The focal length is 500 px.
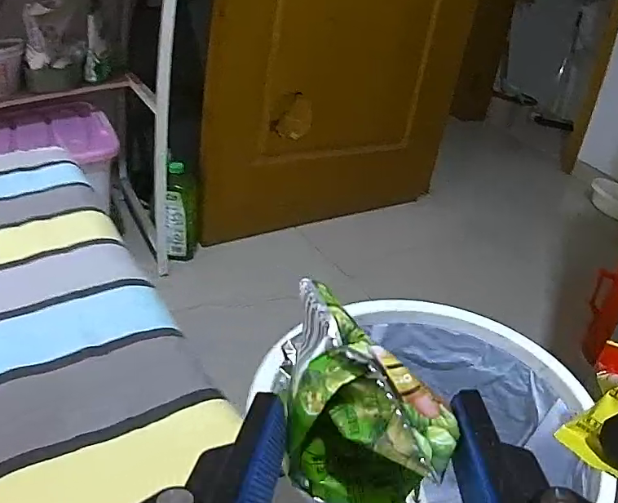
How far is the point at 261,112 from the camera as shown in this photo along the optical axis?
1.147 m

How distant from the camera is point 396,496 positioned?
0.112 meters

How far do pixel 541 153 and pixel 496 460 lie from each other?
2784 millimetres

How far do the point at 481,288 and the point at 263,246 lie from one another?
0.589 m

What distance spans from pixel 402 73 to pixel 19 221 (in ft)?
3.910

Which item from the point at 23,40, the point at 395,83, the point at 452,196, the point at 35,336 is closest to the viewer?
the point at 35,336

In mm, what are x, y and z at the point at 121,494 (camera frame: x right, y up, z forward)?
(-80, -98, 180)

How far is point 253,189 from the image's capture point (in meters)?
1.248

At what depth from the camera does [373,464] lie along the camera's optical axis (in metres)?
0.111

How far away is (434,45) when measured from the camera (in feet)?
4.363

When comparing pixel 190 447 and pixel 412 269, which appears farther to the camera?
pixel 412 269

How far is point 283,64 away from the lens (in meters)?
1.107

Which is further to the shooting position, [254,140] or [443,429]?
[254,140]

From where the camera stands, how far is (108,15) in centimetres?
108.4

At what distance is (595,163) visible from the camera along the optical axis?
2154mm

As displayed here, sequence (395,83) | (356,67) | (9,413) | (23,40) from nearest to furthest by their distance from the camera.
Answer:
1. (9,413)
2. (23,40)
3. (356,67)
4. (395,83)

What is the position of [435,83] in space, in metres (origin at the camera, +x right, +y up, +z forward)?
(0.372, 0.509, 1.420)

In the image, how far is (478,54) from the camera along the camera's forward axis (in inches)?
98.66

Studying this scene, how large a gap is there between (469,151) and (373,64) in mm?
1162

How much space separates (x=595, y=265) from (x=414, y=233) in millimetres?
657

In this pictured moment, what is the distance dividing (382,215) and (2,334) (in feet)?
4.494

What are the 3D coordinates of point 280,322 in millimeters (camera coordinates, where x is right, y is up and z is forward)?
(-61, -151, 1070)

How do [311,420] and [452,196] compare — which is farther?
[452,196]
